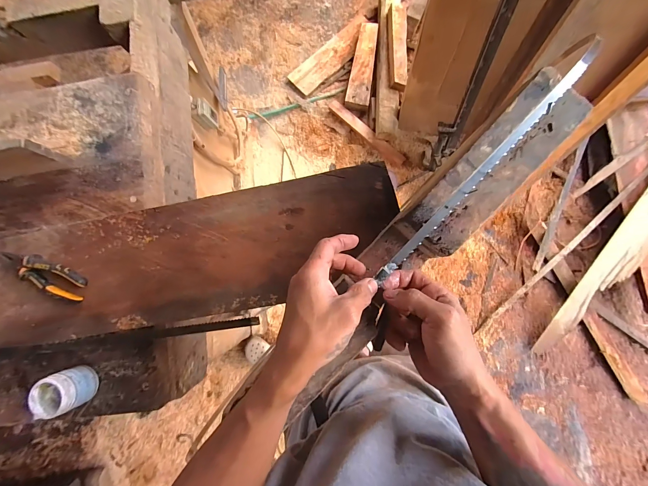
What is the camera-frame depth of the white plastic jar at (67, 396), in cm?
53.2
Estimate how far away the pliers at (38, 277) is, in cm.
51.1
